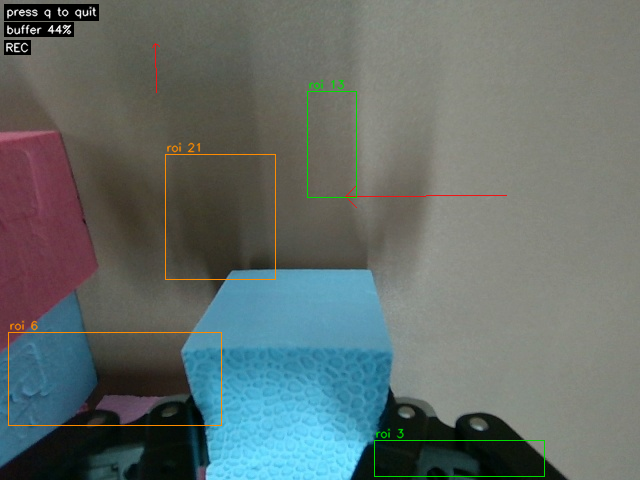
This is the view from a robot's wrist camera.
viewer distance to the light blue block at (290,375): 113 mm.
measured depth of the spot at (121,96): 142 mm.
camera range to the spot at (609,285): 172 mm.
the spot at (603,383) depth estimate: 193 mm.
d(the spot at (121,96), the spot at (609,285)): 218 mm.
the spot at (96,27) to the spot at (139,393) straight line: 163 mm.
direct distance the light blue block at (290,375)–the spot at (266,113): 93 mm.
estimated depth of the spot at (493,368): 189 mm.
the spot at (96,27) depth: 133 mm.
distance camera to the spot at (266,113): 144 mm.
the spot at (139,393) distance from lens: 194 mm.
